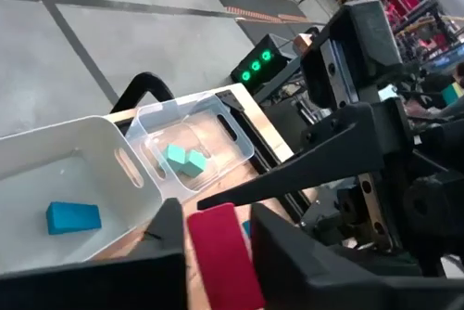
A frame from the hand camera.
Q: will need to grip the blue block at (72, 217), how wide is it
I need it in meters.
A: 0.033 m.
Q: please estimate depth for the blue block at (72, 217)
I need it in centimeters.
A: 34.0 cm.
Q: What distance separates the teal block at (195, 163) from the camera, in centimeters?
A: 49.3 cm.
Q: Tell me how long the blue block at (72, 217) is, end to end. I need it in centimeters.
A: 5.8 cm.
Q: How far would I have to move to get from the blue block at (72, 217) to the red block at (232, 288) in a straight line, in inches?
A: 11.9 in.
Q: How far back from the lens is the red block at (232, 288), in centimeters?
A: 8.8 cm.
